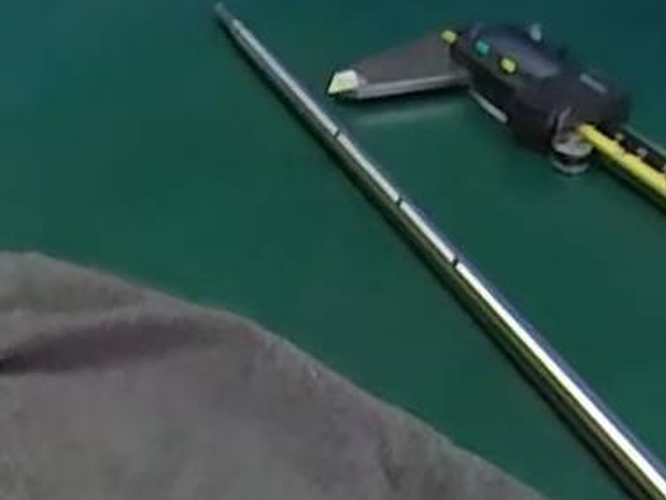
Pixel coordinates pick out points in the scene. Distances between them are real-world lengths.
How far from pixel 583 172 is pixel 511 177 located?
0.02 meters

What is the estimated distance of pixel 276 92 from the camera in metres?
0.35

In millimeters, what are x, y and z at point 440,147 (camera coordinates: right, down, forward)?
(34, -33, 345)

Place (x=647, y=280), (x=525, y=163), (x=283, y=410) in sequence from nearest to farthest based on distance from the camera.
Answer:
1. (x=283, y=410)
2. (x=647, y=280)
3. (x=525, y=163)

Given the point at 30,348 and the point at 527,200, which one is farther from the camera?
the point at 527,200

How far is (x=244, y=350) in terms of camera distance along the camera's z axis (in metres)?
0.23

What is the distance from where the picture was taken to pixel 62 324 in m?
0.24

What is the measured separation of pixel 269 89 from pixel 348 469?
16.8 cm

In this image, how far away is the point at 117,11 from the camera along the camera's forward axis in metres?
0.52

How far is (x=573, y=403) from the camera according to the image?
0.23 m

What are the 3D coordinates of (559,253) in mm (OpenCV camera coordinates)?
(64, 1, 311)

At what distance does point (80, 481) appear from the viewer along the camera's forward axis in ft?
0.72

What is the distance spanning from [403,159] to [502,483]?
0.16 meters

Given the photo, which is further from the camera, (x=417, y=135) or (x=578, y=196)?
(x=417, y=135)

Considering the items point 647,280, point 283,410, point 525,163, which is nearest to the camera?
point 283,410

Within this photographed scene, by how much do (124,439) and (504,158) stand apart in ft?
0.52

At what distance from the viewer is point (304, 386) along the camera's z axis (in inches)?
8.93

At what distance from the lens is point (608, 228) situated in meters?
0.31

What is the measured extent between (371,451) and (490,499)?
0.03 metres

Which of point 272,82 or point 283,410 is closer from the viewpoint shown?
point 283,410

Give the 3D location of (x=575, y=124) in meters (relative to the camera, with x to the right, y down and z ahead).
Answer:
(0.072, -0.037, 0.322)

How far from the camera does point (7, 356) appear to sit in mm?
242
